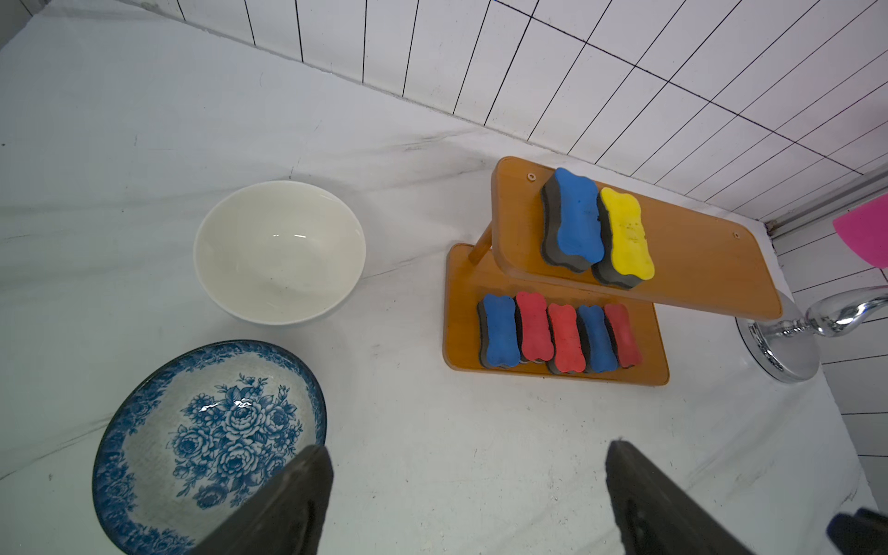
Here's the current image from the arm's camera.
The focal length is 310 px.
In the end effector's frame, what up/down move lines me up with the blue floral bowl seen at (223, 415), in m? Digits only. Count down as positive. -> 0.102
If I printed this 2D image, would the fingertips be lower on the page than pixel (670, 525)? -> no
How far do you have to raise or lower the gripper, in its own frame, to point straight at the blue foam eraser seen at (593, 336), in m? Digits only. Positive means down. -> 0.120
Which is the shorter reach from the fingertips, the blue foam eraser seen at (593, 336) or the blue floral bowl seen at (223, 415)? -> blue floral bowl
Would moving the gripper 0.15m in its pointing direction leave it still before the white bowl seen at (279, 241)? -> yes
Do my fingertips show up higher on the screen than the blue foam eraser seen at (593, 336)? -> no
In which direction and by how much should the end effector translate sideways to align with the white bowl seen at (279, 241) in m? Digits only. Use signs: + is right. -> -0.170
